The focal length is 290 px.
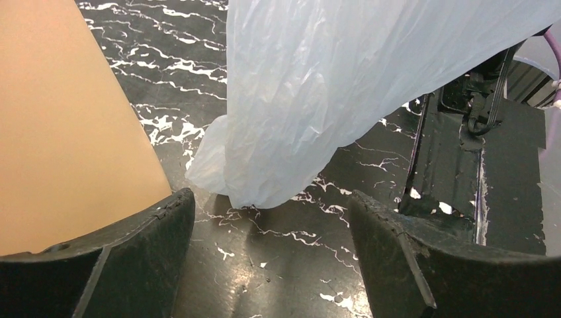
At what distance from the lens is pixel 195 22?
45.0 cm

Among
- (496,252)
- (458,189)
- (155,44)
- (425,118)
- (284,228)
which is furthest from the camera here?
(155,44)

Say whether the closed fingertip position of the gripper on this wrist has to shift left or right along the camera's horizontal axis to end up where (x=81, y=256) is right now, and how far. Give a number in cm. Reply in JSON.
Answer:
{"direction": "left", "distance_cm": 4.2}

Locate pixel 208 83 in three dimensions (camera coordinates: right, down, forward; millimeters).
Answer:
(-86, -101, 369)

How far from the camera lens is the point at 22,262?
4.9cm

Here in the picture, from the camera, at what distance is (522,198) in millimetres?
275

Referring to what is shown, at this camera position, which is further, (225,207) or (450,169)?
(450,169)

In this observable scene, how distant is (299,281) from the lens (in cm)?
23.6

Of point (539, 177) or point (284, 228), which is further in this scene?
point (539, 177)

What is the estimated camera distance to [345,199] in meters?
0.28

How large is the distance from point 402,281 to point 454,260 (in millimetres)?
29

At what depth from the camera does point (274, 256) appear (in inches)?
9.73

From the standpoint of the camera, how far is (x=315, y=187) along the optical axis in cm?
28.4

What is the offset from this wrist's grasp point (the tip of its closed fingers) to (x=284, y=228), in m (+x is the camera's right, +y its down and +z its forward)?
(0.011, 0.043, 0.112)

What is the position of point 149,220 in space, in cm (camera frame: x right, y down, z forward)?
(-4.4, 2.0, 9.8)

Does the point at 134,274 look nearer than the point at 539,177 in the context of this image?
Yes

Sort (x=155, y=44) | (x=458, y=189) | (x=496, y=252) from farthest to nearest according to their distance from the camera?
(x=155, y=44) → (x=458, y=189) → (x=496, y=252)

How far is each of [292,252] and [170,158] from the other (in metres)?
0.16

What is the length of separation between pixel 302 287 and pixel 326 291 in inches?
0.77

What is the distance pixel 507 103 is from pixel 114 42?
1.774 feet

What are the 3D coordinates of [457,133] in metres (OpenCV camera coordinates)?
(0.208, -0.032, 0.324)

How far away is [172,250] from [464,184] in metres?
0.29

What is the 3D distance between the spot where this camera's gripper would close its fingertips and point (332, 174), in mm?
155

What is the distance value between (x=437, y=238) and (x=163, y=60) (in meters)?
0.41

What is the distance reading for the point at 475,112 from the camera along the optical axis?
326 millimetres

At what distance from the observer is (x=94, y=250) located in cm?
7.0

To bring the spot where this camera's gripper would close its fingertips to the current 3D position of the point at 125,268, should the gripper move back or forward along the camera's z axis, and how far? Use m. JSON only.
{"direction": "back", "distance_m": 0.069}
